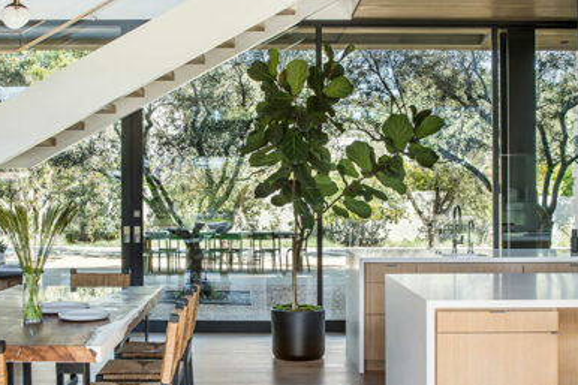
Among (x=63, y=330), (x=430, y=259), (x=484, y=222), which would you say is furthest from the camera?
(x=484, y=222)

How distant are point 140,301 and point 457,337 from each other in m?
1.89

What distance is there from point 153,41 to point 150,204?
1.94m

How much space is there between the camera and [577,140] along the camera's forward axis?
782 centimetres

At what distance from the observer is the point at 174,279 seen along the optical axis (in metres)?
8.05

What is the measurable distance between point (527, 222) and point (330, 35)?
8.33 ft

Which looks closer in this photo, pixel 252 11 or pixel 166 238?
pixel 252 11

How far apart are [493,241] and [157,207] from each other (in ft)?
10.6

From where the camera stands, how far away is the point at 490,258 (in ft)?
21.1

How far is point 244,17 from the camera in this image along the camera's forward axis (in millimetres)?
6693

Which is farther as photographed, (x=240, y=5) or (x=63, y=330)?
(x=240, y=5)

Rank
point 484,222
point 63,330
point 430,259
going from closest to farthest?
point 63,330 → point 430,259 → point 484,222

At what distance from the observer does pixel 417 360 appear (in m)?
4.16

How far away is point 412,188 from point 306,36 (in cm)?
175

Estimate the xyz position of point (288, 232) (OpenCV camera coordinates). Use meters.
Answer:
(-0.01, 0.39, 8.08)

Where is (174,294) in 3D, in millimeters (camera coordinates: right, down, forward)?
(-1095, 970, 8028)

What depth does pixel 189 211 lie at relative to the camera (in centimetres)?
807

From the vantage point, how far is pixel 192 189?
8074 millimetres

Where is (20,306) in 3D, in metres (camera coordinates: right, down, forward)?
(-1.53, 0.65, 4.78)

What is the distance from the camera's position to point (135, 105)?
730 centimetres

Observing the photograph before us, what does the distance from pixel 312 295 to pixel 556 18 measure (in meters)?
3.45

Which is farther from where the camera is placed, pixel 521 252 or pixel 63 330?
pixel 521 252

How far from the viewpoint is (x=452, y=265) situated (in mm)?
6441
